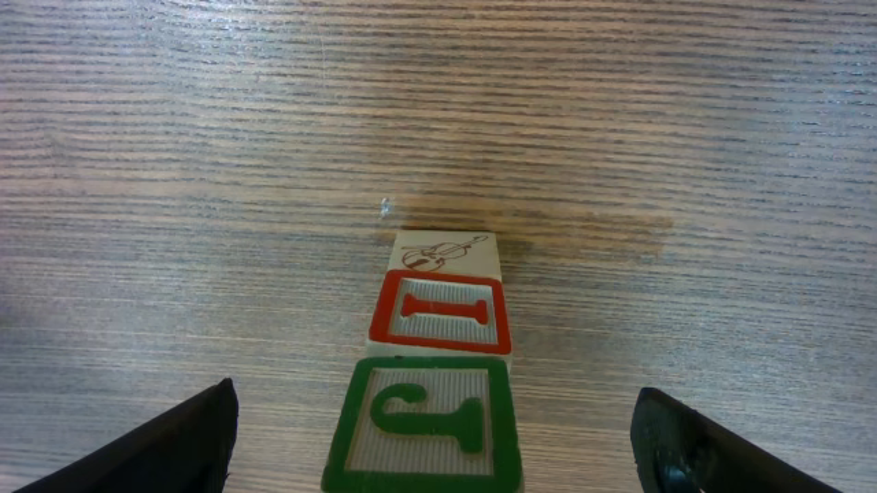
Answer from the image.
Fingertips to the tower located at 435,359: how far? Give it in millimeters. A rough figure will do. 15 millimeters
